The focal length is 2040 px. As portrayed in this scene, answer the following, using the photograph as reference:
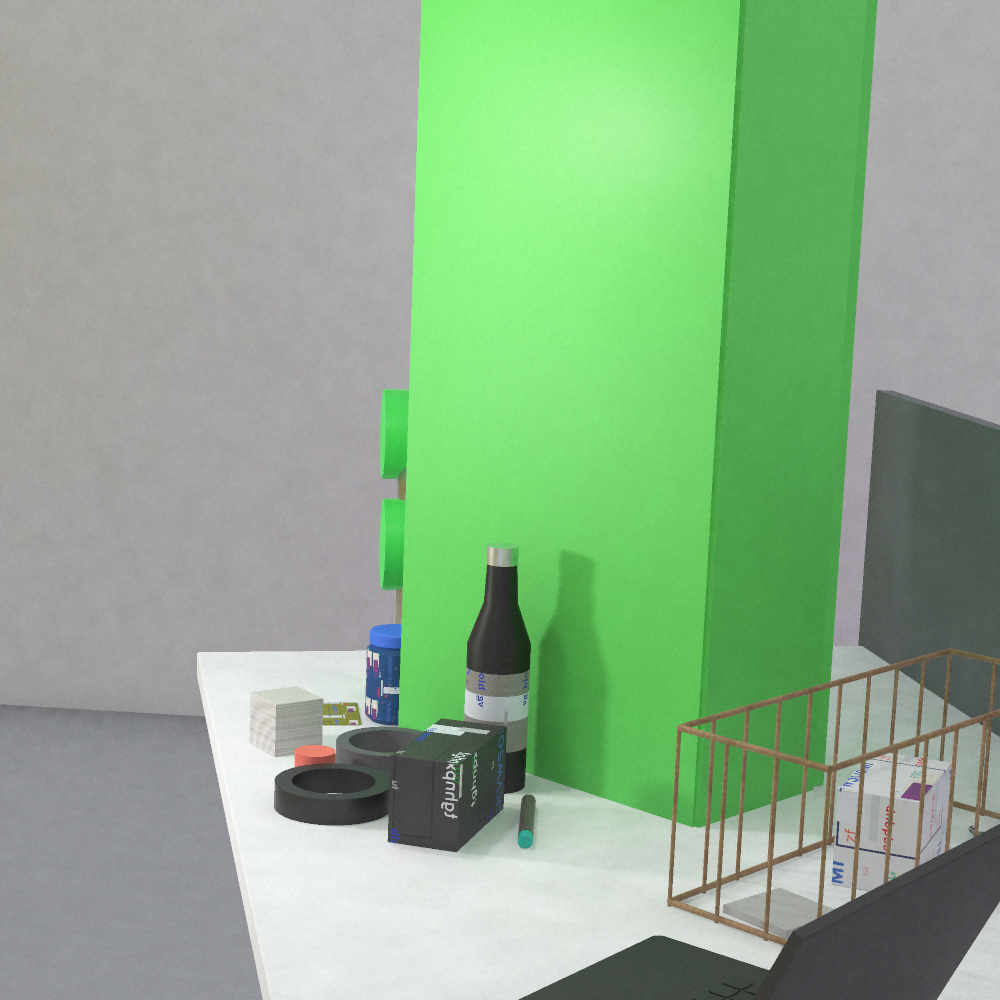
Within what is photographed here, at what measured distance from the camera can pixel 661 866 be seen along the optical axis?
173.4cm

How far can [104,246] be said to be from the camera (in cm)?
523.9

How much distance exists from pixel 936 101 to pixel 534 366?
338.5 cm

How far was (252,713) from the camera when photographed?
2030mm

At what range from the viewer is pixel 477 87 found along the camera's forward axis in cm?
194.0

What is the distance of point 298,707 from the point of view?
2.004 m

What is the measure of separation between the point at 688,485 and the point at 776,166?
28.8cm

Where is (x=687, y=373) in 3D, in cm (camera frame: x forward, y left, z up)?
(179.4, -16.5, 11.1)

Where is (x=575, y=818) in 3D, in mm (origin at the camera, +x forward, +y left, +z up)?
(1850, -68, -288)

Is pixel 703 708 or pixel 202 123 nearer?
pixel 703 708

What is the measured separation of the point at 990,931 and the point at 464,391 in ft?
2.362

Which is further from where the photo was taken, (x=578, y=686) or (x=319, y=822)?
(x=578, y=686)

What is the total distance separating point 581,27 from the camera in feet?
6.043

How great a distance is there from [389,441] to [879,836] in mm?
769

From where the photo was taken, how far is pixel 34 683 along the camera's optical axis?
5.448 m

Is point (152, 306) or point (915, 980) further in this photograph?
point (152, 306)

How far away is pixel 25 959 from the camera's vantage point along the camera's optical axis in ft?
12.434

